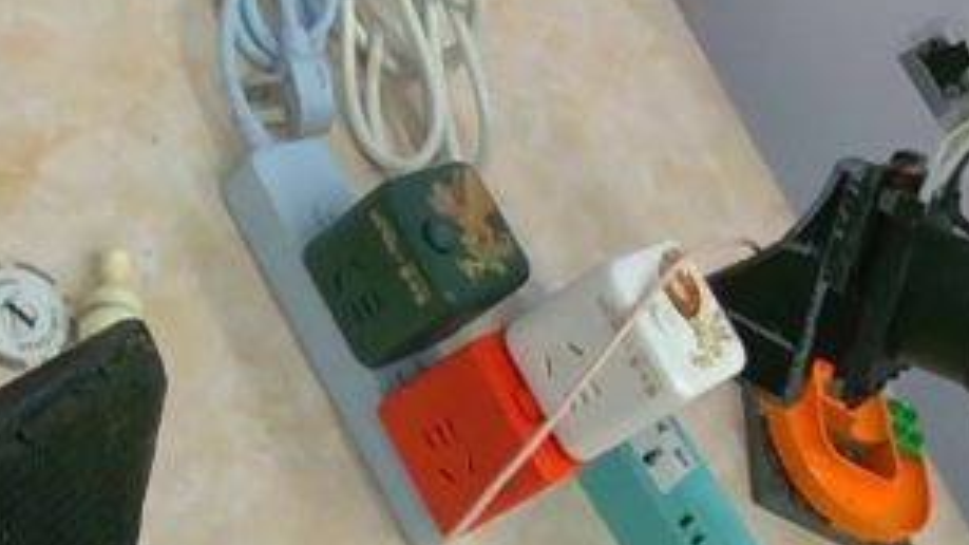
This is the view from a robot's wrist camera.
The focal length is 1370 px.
Input: If the fingers spread to 0.12 m, is the white cube socket narrow enough for them?
(A) No (B) Yes
Output: B
Input: Holding the camera still, in which sideways direction must the pale blue power strip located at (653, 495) be moved to be centred in the image?
(A) left (B) right
Output: A
Input: To get the pale blue power strip to the white cube socket, which way does it have to go in the frame: down or up?
(A) up (B) down
Output: A
